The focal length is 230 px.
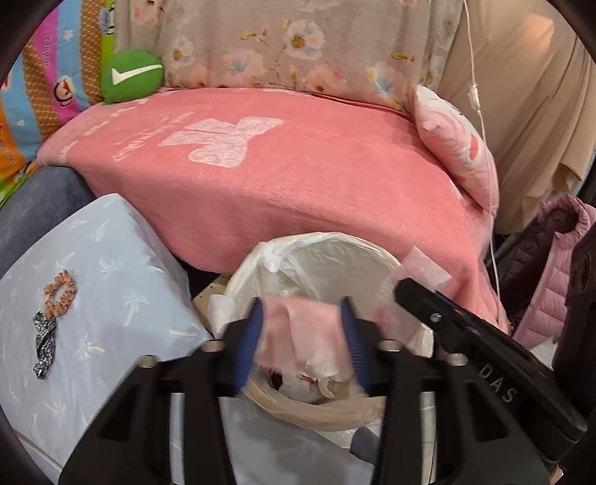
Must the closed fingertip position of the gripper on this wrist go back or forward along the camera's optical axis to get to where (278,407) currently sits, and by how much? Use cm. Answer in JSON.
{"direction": "forward", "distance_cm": 3.5}

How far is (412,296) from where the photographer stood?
4.81 inches

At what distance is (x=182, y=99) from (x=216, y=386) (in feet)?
3.033

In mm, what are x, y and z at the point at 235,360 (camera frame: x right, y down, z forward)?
(-25, 42, 73)

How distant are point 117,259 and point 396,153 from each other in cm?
59.7

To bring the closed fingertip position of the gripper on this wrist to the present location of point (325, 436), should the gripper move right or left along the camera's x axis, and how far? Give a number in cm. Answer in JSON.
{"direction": "right", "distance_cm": 2.3}

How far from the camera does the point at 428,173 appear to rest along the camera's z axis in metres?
0.460

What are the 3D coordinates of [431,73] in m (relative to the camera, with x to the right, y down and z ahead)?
(0.463, -0.614, 0.558)

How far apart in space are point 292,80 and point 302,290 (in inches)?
32.31

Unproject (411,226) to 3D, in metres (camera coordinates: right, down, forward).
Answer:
(0.169, -0.027, 0.332)

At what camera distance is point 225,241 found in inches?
15.80

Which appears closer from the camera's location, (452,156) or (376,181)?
(376,181)

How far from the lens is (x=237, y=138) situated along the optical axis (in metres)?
0.430

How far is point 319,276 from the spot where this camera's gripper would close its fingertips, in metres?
0.241

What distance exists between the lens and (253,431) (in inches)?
6.12

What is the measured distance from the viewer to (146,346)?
0.619ft

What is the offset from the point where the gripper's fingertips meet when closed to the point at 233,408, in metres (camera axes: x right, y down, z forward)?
(-0.066, 0.120, 0.037)

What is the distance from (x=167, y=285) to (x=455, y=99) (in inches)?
39.24

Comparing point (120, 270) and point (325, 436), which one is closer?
point (325, 436)

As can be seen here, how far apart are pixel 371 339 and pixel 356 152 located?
45.2 cm

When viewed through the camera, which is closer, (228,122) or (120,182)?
(120,182)

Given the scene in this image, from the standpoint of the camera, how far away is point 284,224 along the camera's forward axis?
359 millimetres

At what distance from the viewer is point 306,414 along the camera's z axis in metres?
0.165

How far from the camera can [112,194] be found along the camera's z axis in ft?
1.114

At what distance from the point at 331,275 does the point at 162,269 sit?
0.259 metres

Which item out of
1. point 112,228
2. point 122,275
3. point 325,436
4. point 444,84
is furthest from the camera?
point 444,84

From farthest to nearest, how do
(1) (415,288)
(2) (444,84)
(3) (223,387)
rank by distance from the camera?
(2) (444,84) → (1) (415,288) → (3) (223,387)
